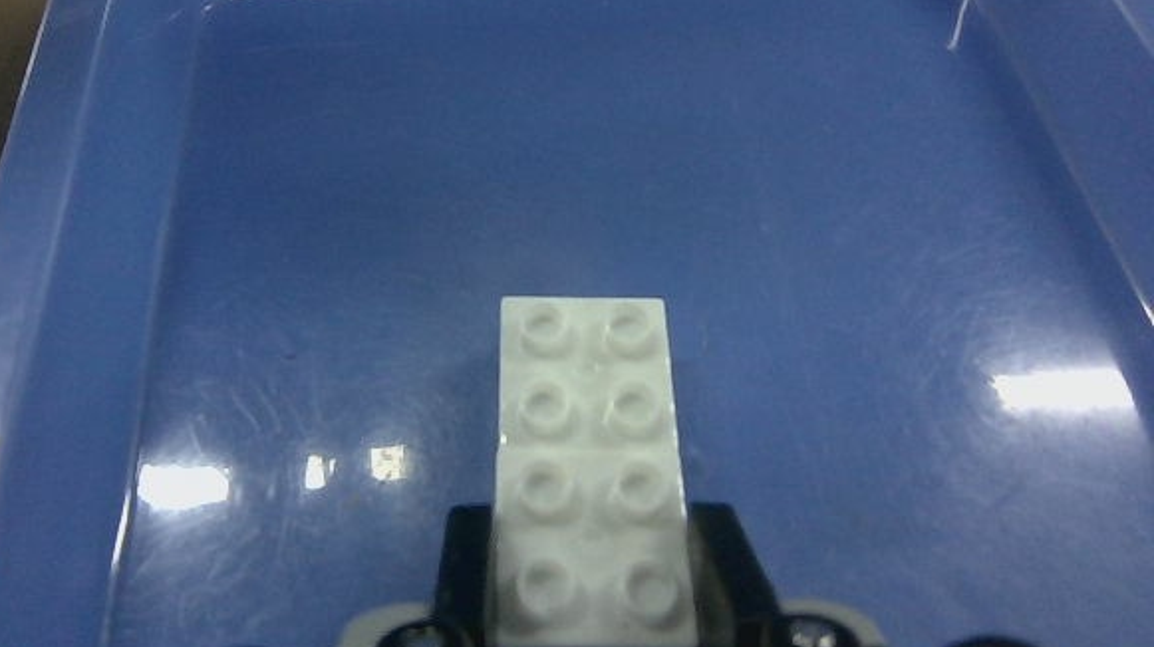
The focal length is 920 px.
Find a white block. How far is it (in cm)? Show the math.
Position in the image: (590, 568)
Endpoints: (497, 485), (682, 485)
Apparent size = 682 - 497 = 185 px
Actual size ~ 3.1 cm
Depth = focal length * actual size / apparent size = 920 * 3.1 / 185 = 15.4 cm
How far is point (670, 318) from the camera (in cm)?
20.2
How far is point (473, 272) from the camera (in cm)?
20.7
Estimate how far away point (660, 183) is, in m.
0.223
